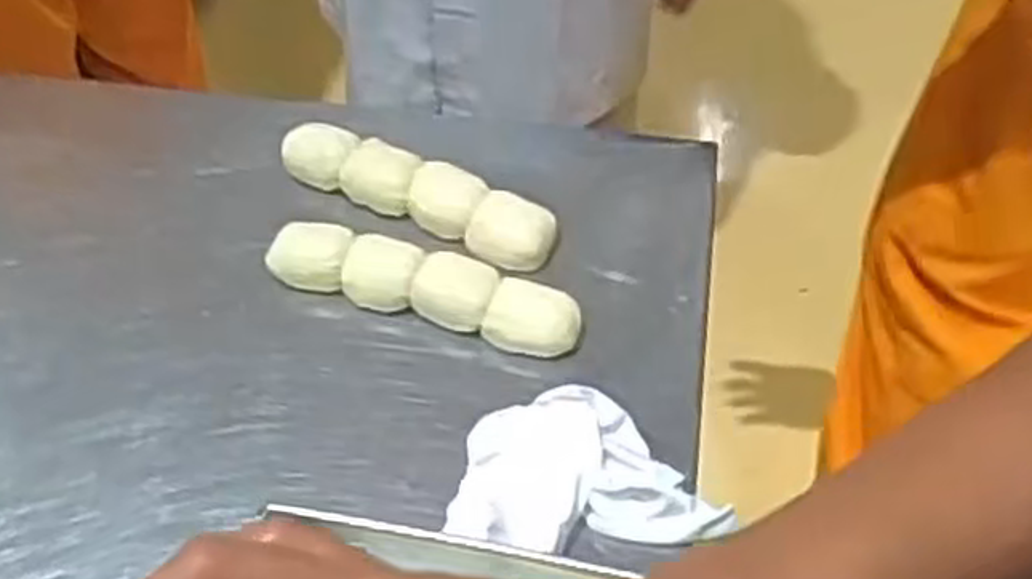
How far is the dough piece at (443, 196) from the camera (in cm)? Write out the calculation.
Edges: (410, 183), (472, 215)
Actual size ≈ 4.5 cm
Apparent size = √((472 − 410)² + (215 − 183)²) = 70 px
Focal length ≈ 1140 px
Depth = focal length × actual size / apparent size = 1140 × 4.5 / 70 = 73.3 cm
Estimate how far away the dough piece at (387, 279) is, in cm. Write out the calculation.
Edges: (390, 237), (366, 310)
Actual size ≈ 4.7 cm
Apparent size = √((390 − 366)² + (310 − 237)²) = 77 px
Depth = focal length × actual size / apparent size = 1140 × 4.7 / 77 = 69.6 cm
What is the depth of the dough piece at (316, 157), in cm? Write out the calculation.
Edges: (282, 138), (344, 165)
Actual size ≈ 4.5 cm
Apparent size = √((344 − 282)² + (165 − 138)²) = 68 px
Depth = focal length × actual size / apparent size = 1140 × 4.5 / 68 = 75.4 cm
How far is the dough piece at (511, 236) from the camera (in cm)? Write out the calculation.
Edges: (470, 215), (553, 250)
Actual size ≈ 5.7 cm
Apparent size = √((553 − 470)² + (250 − 215)²) = 90 px
Depth = focal length × actual size / apparent size = 1140 × 5.7 / 90 = 72.2 cm
